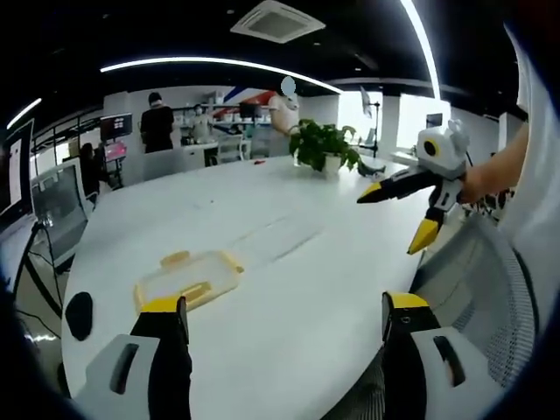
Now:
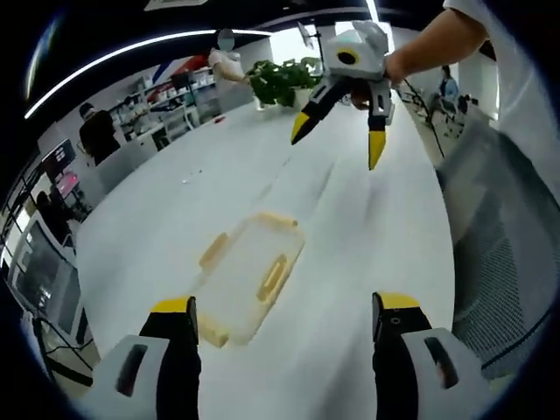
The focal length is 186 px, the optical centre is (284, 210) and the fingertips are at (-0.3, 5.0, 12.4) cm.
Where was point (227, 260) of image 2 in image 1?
[180, 270]
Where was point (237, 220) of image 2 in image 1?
[207, 248]
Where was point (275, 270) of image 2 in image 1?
[193, 289]
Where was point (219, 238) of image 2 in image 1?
[181, 252]
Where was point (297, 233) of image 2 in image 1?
[235, 277]
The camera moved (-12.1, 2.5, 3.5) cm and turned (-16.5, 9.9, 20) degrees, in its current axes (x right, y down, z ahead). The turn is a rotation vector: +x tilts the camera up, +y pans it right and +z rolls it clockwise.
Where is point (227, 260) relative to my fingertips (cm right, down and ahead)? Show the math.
Same point in image 1: (180, 270)
Lens distortion: too large to triangulate
Estimated depth: about 25.4 cm
Right of the camera: about -8.3 cm
Down from the camera: about 7.1 cm
From the fingertips = (right, down, depth) - fingertips = (-8.3, 7.1, 25.4) - (-0.3, 5.0, 12.4) = (-8.0, 2.1, 13.0) cm
Between the fingers? no
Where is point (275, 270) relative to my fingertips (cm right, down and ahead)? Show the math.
Same point in image 1: (193, 289)
Lens distortion: too large to triangulate
Estimated depth: about 19.6 cm
Right of the camera: about -1.0 cm
Down from the camera: about 6.5 cm
From the fingertips = (right, down, depth) - fingertips = (-1.0, 6.5, 19.6) - (-0.3, 5.0, 12.4) = (-0.7, 1.5, 7.2) cm
Between the fingers? no
